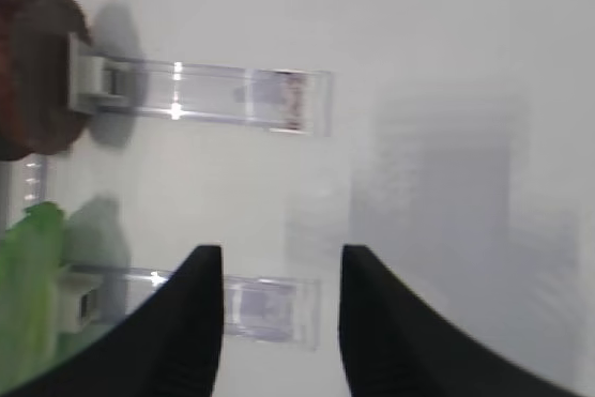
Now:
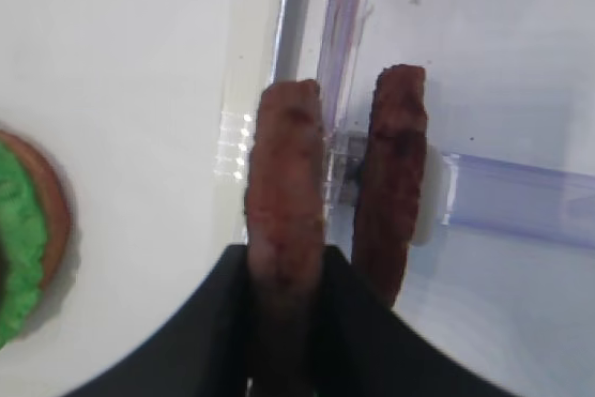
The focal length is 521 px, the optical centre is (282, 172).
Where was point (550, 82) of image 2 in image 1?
[207, 4]
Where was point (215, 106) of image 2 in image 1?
out of view
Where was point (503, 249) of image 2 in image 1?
[190, 135]
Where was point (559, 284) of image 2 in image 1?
[234, 158]
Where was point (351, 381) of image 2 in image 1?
on the gripper
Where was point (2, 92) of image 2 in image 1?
out of view
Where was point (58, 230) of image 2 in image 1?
out of view
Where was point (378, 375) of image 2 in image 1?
on the gripper
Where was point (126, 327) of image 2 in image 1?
out of view
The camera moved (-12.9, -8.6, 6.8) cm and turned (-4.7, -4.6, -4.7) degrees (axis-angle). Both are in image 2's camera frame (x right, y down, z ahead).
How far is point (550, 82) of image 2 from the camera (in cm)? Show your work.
Same point in image 1: (207, 4)
Lens distortion: small
With the camera's turn undone = (207, 4) rotated by (4.7, 4.6, 4.7) degrees = (264, -47)
Shift in x = 264 - 550 = -286 px
Pixels from centre = 264 - 282 = -18 px
Depth = (focal length * move right - pixels from centre * move ahead) / shift = (521 * (-12.9) - (-18) * 6.8) / (-286) = (-6720.9 - (-122.4)) / (-286) = -6598.5 / (-286) = 23.1 cm
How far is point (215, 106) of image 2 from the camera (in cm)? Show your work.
Same point in image 1: out of view, so can't triangulate
Estimated depth ~ 25.2 cm
